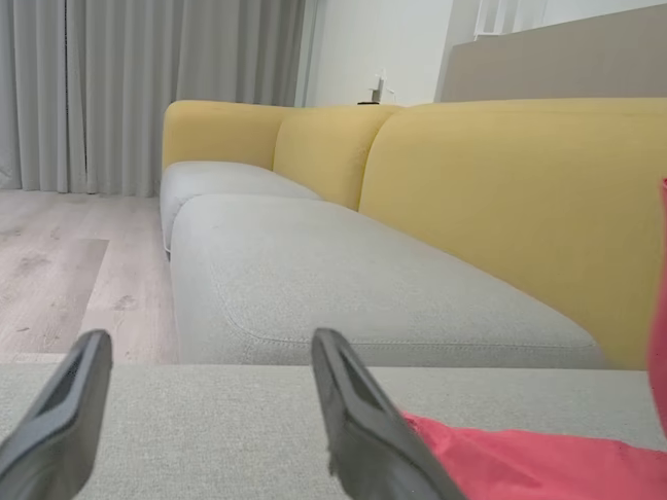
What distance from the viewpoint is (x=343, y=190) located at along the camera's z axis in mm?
1850

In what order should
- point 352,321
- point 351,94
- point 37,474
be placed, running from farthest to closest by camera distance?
point 351,94
point 352,321
point 37,474

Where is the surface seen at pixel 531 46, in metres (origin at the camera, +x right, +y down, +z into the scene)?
(0.519, -0.545, 1.578)

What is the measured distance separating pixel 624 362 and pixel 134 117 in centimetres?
331.1

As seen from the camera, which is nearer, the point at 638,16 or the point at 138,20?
the point at 638,16

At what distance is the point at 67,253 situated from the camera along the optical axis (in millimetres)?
1908

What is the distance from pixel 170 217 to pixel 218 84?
6.832 ft

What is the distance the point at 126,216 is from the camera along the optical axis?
8.998 feet

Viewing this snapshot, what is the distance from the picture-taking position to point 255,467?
0.961 feet

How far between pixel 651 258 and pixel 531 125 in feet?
1.295

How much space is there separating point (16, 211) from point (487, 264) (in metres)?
2.511

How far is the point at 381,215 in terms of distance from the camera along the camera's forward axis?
160.4 centimetres

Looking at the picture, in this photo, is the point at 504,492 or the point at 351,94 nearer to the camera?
the point at 504,492

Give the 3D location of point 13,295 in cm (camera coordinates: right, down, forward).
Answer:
(-98.6, 13.1, 139.4)

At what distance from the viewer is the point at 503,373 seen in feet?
1.681

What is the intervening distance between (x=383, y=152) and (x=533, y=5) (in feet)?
2.621

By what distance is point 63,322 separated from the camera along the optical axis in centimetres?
127.8

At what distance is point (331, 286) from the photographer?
75.2 cm

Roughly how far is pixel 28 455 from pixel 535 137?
43.63 inches

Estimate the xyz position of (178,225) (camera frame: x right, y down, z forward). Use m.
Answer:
(-0.439, -0.075, 1.409)

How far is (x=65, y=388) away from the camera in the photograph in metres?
0.079

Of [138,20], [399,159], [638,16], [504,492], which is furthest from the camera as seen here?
[138,20]
